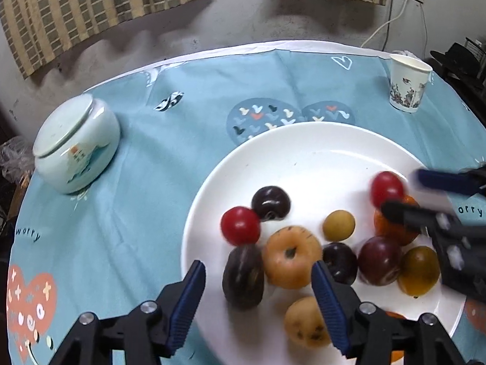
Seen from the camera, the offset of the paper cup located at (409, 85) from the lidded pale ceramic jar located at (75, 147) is 0.424 m right, 0.112 m up and 0.056 m forward.
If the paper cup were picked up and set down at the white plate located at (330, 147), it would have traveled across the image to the left.
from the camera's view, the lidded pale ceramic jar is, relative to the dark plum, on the left.
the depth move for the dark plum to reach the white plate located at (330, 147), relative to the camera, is farther
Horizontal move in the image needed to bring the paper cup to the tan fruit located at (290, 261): left.
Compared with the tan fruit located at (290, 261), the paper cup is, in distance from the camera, farther.
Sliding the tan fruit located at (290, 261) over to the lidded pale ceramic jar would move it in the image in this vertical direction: up.
